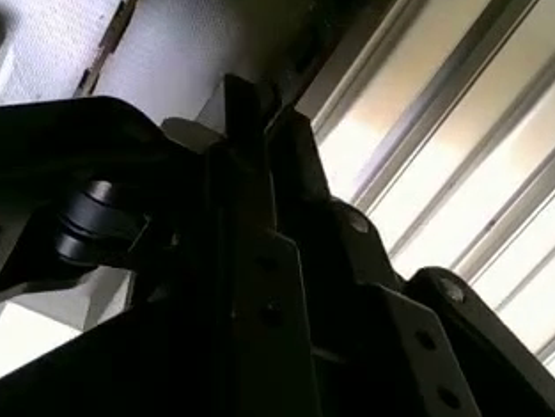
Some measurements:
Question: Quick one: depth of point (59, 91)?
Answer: Somewhere near 16cm.

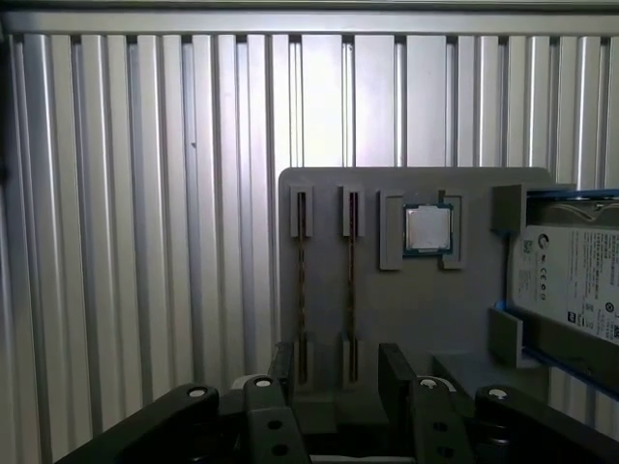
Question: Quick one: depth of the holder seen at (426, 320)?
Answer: Somewhere near 29cm.

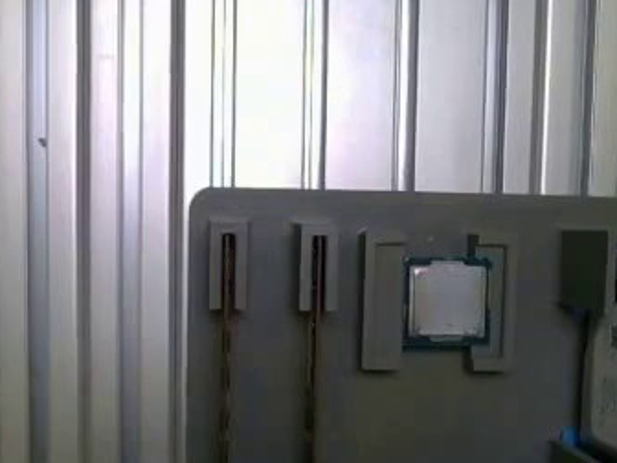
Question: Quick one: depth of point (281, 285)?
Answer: Somewhere near 31cm.

